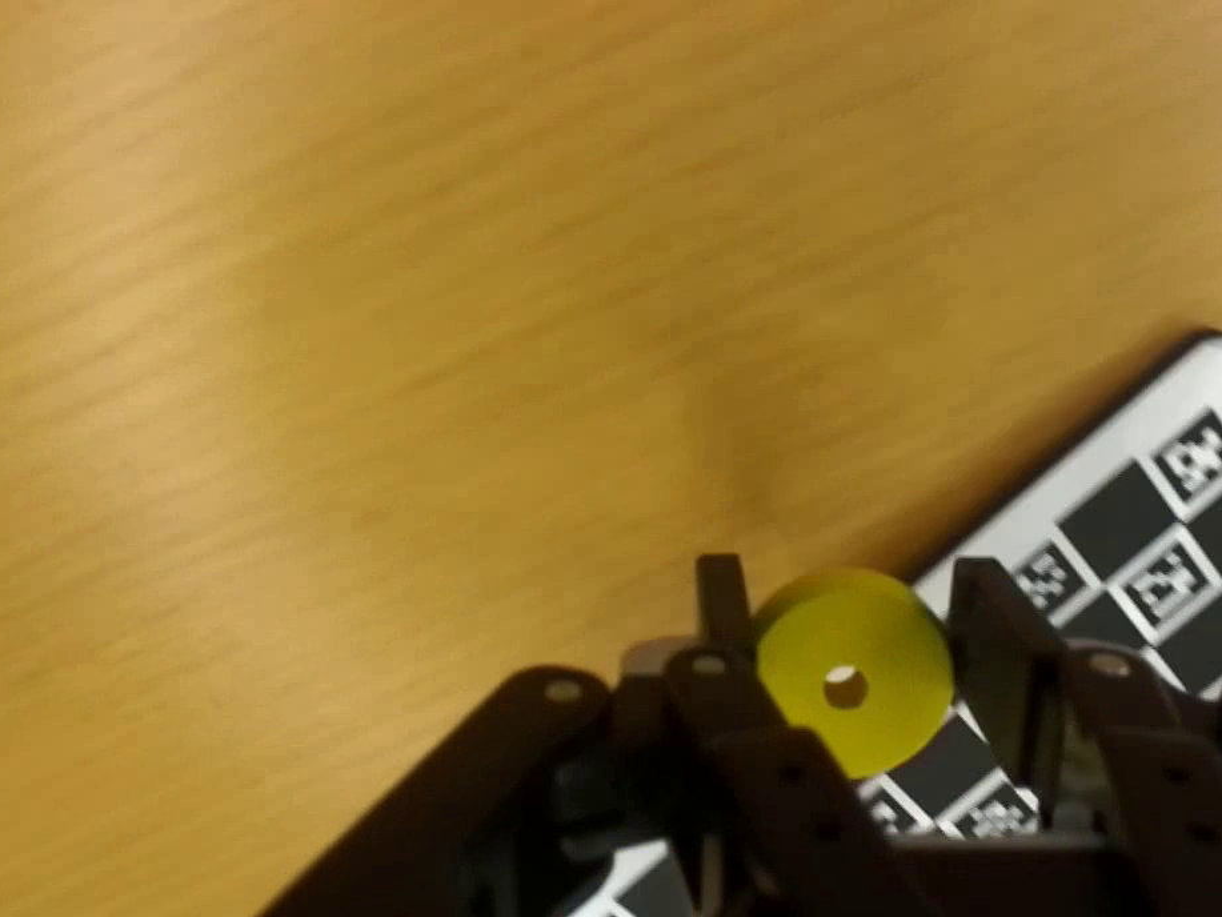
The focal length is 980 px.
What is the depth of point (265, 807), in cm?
20.9
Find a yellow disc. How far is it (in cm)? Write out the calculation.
Position in the image: (849, 733)
Opposite edges: (785, 585), (929, 742)
Size in the image = sqrt((929 - 785)**2 + (742 - 585)**2) = 213 px
Physical size ~ 3.7 cm
Depth = focal length * physical size / size in the image = 980 * 3.7 / 213 = 17.0 cm
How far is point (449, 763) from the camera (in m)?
0.105
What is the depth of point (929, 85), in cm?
17.1
